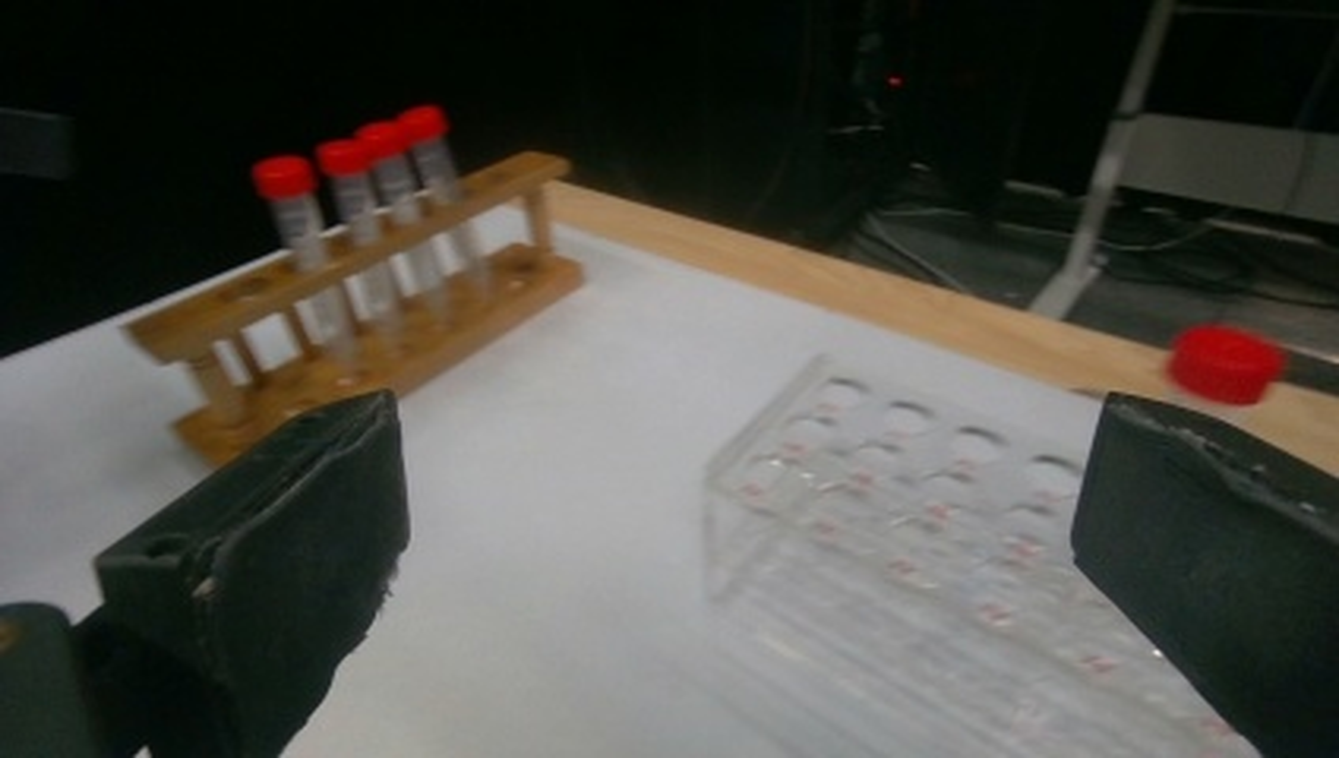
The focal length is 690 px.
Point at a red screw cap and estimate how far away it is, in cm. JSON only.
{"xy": [1223, 367], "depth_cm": 15.8}
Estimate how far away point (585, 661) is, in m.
0.25
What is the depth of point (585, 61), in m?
1.50
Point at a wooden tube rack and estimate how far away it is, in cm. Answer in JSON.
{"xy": [187, 333], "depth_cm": 28.1}
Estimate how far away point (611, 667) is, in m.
0.24
